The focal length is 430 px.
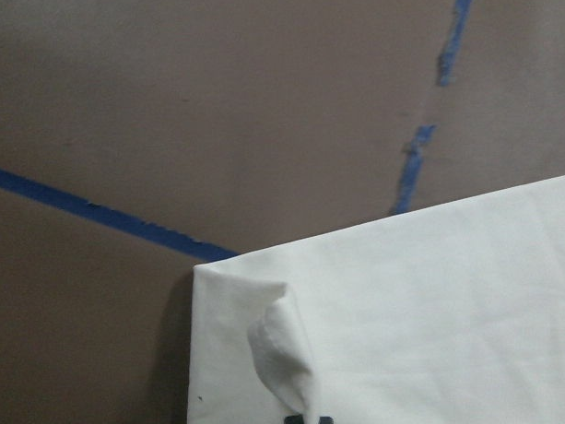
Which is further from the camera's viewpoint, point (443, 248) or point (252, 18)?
point (252, 18)

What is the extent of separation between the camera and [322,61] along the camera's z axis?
0.892 ft

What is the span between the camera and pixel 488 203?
0.837ft

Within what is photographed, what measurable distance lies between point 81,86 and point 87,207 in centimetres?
7.7

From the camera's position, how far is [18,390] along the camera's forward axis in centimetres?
21.7

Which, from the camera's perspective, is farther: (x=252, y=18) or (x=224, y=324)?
(x=252, y=18)

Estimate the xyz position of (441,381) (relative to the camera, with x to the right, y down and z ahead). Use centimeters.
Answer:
(8.5, 9.0, 22.9)

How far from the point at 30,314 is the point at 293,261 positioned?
14.3 centimetres

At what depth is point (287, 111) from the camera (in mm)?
263

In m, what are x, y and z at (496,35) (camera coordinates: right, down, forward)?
(0.141, -0.116, 0.283)

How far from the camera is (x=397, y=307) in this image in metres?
0.24

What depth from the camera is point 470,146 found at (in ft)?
0.86

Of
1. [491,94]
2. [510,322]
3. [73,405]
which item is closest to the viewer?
[73,405]

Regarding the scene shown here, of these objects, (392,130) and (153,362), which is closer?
(153,362)

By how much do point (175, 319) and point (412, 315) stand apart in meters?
0.13

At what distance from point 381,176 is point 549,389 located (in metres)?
0.15

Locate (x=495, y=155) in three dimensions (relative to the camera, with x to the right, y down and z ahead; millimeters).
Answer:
(130, -35, 263)

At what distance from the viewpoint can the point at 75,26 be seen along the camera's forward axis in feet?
0.88

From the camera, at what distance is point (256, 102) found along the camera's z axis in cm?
26.3

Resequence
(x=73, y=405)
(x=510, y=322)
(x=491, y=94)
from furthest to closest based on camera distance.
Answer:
(x=491, y=94)
(x=510, y=322)
(x=73, y=405)

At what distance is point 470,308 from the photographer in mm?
240

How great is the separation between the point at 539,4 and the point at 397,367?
25.8 cm

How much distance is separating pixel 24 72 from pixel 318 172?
189mm
